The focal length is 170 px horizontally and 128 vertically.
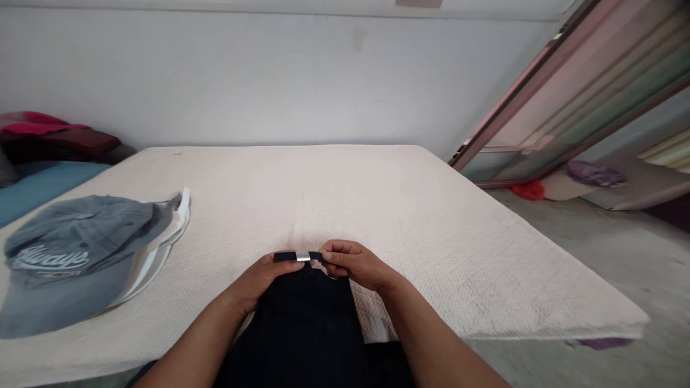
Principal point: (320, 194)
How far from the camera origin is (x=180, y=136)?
0.738 meters

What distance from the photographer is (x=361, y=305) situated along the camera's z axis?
292mm

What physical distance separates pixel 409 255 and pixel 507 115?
96.6 cm

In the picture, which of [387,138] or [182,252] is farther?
[387,138]

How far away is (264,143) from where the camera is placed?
31.76 inches

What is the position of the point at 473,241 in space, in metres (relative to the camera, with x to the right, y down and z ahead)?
(0.361, 0.147, 0.403)

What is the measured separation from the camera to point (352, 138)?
0.866 meters

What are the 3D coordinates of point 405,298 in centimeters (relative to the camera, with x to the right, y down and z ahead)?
(11.0, 17.9, 22.1)

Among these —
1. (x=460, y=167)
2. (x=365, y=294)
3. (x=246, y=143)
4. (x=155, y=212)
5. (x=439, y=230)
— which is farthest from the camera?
(x=460, y=167)

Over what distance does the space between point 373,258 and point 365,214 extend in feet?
0.734

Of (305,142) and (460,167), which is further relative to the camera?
(460,167)

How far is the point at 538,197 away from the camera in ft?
3.948

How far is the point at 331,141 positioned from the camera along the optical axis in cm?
86.9

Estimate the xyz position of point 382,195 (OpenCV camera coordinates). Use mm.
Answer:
(192, 2, 523)

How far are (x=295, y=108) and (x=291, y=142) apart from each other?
0.184m

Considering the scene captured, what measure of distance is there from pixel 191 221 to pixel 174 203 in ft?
0.271

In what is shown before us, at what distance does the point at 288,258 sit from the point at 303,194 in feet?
0.998

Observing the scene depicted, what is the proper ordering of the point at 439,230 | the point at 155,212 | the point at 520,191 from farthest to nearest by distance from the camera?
the point at 520,191, the point at 439,230, the point at 155,212

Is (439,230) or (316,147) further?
(316,147)

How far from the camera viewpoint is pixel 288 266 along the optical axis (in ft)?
0.768

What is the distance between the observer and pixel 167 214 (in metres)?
0.373

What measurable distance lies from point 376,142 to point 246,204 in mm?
773

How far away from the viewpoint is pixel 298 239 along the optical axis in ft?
1.292
